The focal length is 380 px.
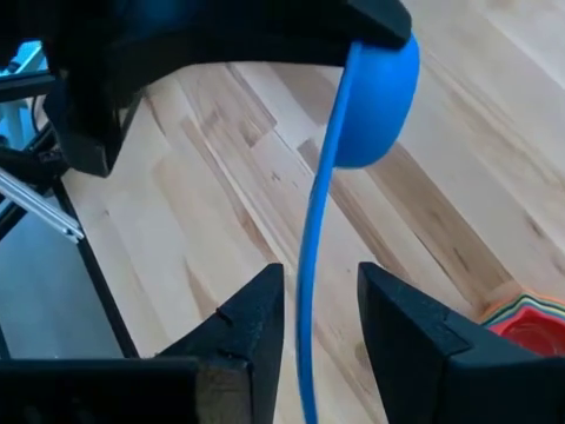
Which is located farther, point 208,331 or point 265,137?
point 265,137

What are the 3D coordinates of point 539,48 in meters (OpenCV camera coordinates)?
(0.234, -0.148, 0.340)

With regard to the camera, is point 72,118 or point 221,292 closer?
point 72,118

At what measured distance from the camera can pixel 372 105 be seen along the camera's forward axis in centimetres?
10.8

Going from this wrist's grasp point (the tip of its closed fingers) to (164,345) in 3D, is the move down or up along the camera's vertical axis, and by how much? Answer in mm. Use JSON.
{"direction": "down", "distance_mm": 147}

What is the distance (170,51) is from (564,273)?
353mm

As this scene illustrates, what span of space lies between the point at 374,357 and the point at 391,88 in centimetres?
7.3

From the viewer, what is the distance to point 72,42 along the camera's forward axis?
0.363ft

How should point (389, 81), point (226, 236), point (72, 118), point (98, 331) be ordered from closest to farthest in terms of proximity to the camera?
point (389, 81), point (72, 118), point (226, 236), point (98, 331)

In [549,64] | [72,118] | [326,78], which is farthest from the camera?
[326,78]

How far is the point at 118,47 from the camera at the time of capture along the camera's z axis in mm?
106

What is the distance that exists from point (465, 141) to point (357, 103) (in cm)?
29.4

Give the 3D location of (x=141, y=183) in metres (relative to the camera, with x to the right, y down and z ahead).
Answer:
(-0.190, -0.039, 0.517)

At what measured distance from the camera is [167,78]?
1.704 feet

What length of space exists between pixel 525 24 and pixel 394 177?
183 millimetres

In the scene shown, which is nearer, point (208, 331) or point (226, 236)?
point (208, 331)

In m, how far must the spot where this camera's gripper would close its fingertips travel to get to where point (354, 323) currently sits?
0.29

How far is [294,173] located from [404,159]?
0.387 ft

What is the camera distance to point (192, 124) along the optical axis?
1.613 ft

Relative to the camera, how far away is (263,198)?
17.25 inches

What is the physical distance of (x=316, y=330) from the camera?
0.40m

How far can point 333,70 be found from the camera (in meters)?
0.42

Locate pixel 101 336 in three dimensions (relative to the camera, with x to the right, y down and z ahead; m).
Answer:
(-0.248, 0.170, 0.522)

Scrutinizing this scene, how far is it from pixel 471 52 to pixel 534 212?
0.537 feet

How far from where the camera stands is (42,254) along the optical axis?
6.477 ft

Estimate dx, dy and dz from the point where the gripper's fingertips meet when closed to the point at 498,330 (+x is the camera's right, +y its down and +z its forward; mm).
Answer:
(143, 66, 161)

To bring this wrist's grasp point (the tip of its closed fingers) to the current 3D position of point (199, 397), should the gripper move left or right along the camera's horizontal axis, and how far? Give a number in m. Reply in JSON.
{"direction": "left", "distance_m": 0.020}
